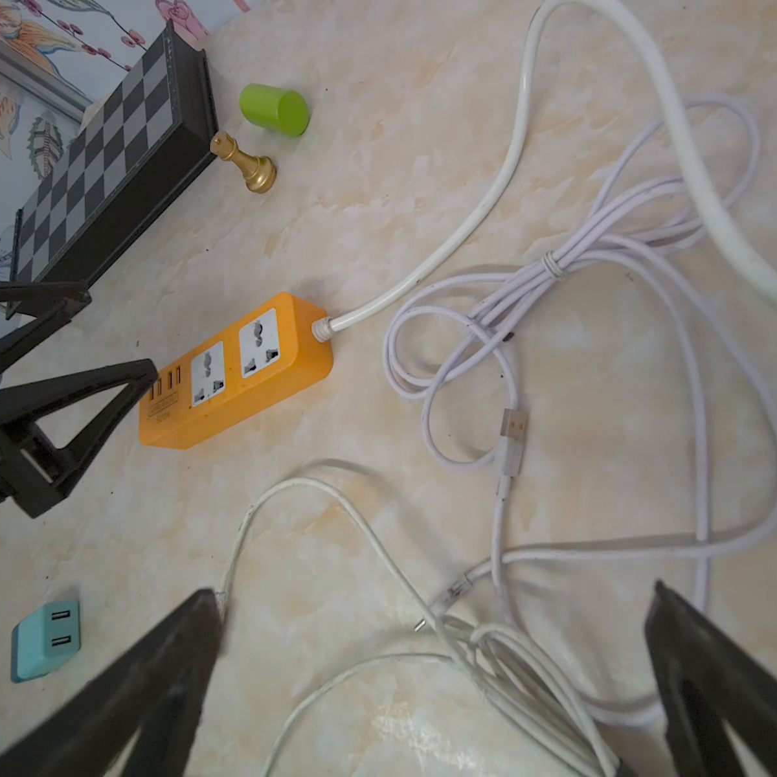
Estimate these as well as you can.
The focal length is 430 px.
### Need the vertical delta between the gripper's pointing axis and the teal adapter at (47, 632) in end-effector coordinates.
22.9 cm down

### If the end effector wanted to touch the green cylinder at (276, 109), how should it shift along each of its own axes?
12.2 cm left, 10.8 cm up and 31.4 cm forward

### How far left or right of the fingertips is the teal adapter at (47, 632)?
29.9 cm left

